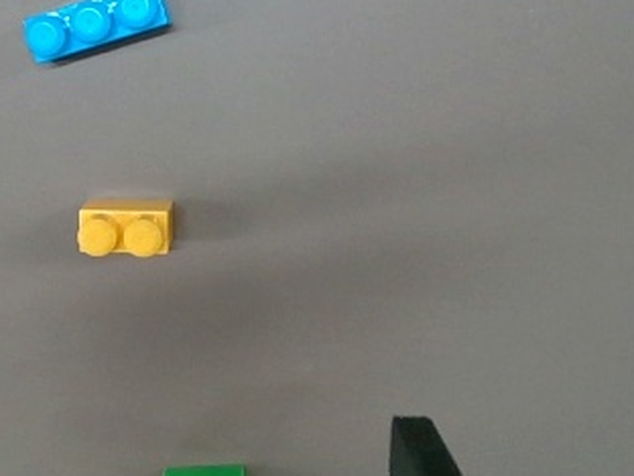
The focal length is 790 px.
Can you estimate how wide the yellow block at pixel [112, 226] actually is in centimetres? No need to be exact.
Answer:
4
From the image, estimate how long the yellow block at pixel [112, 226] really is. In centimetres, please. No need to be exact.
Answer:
6
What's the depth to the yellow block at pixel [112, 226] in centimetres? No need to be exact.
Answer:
54
